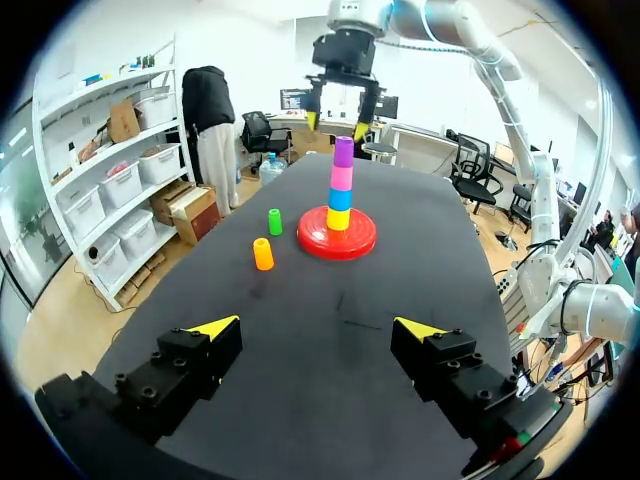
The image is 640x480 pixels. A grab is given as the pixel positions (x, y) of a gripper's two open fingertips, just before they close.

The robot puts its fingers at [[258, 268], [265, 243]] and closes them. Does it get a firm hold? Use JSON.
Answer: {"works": true}

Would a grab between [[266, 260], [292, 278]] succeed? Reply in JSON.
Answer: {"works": false, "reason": "finger_hits_object"}

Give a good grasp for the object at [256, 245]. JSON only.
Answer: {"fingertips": [[250, 259], [277, 253]]}

